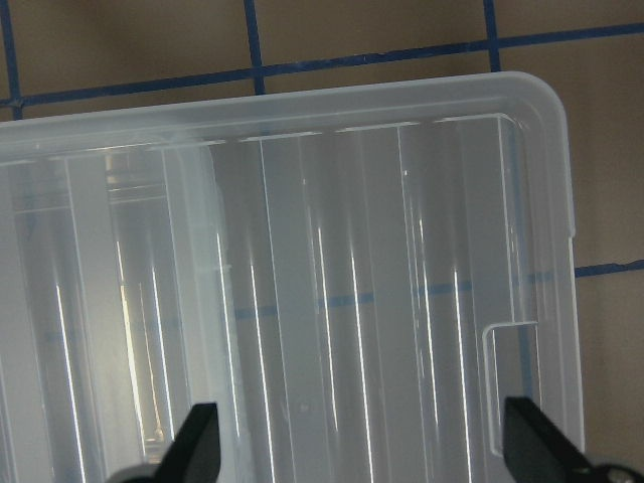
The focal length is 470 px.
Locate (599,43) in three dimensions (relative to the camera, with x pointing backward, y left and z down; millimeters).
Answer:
(-467, -276, -199)

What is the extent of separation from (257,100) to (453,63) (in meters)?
0.27

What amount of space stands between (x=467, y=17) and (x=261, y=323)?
14.57 inches

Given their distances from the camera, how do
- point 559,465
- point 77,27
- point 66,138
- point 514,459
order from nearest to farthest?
point 559,465 < point 514,459 < point 66,138 < point 77,27

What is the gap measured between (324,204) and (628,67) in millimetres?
336

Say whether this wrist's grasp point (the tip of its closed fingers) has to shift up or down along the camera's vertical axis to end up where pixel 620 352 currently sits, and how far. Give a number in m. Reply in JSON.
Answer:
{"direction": "down", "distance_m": 0.058}

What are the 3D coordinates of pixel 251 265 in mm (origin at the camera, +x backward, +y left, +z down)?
(-477, 74, 24)

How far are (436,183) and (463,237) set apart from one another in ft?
0.20

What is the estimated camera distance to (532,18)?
46.5cm

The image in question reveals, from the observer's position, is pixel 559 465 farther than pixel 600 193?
No

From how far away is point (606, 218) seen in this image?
1.567 feet

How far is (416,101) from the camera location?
0.28m

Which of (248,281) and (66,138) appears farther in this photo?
(248,281)

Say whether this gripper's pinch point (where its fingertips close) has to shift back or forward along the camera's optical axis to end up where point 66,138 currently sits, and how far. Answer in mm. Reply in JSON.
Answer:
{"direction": "forward", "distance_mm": 120}

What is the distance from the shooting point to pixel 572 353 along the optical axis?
295mm

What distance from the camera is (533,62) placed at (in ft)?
1.53

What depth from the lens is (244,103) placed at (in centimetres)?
27.9

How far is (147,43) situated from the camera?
46.2 centimetres

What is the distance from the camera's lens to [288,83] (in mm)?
466

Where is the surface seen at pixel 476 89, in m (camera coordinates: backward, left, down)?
(-0.279, -0.091, -0.091)

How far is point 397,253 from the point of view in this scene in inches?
18.81

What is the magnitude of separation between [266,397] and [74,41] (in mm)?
406

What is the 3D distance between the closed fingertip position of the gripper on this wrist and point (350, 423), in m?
0.35

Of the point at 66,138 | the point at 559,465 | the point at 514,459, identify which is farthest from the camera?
the point at 66,138

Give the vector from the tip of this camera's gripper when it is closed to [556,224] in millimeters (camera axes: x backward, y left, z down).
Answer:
(-119, -127, -68)

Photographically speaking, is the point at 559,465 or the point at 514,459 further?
the point at 514,459

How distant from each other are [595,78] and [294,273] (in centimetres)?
36.1
